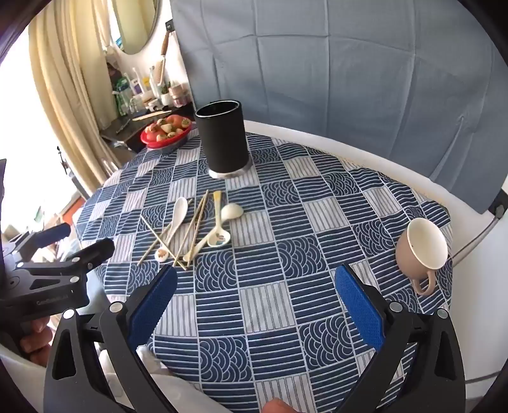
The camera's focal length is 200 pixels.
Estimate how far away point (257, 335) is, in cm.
24.0
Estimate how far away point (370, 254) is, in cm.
29.4
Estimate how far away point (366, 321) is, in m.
0.068
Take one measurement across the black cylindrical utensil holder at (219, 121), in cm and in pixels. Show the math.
Physical span ≈ 10.0 cm
Edges: (201, 143), (245, 135)
Apparent span = √((245 − 201)² + (143 − 135)²) = 45 px
